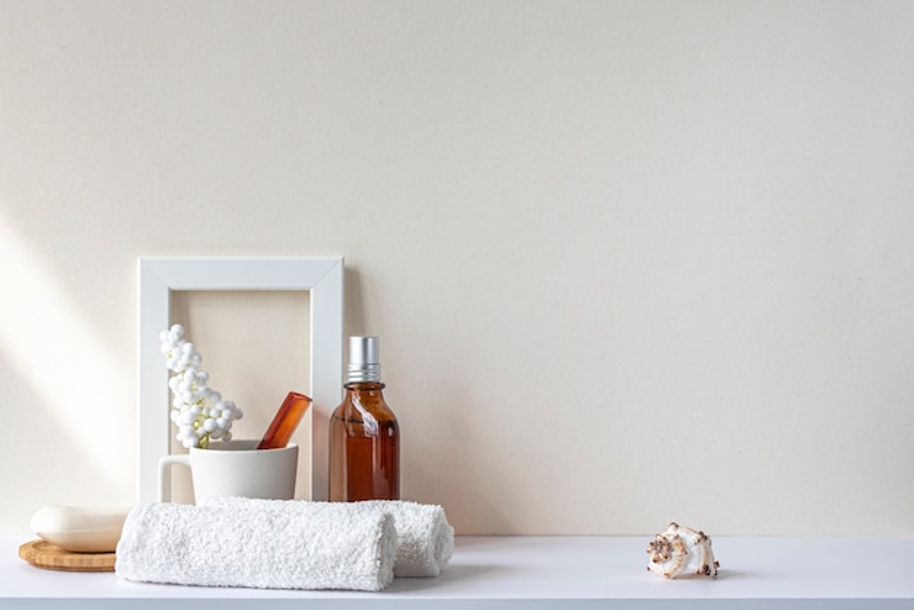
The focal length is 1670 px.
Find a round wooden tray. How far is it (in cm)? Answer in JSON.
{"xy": [64, 558], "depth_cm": 130.7}
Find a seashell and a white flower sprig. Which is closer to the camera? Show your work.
Seashell: at (682, 553), depth ≈ 127.4 cm
White flower sprig: at (194, 394), depth ≈ 140.2 cm
Comparison: 127.4 < 140.2
Answer: seashell
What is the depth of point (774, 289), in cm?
146.4
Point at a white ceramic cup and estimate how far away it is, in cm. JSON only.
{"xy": [235, 472], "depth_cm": 136.1}
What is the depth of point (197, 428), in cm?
139.8
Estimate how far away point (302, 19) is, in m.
1.470
